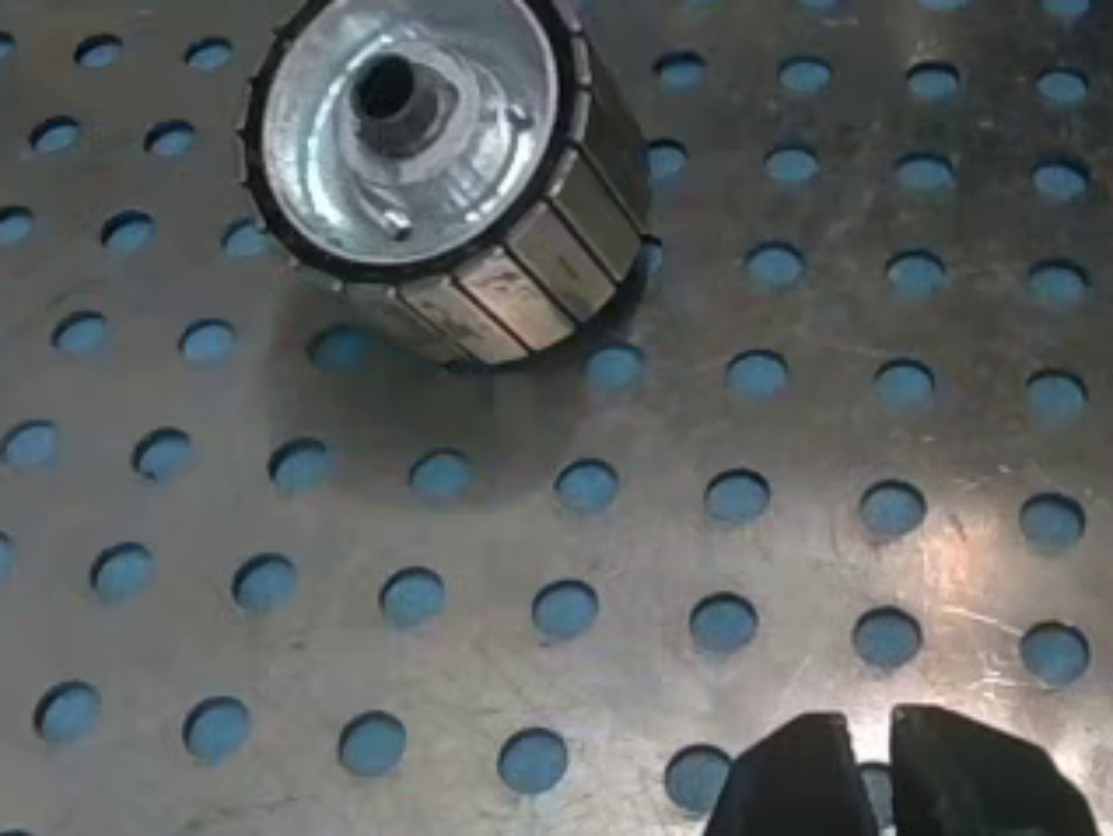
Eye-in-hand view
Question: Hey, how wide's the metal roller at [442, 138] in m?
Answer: About 0.043 m across.

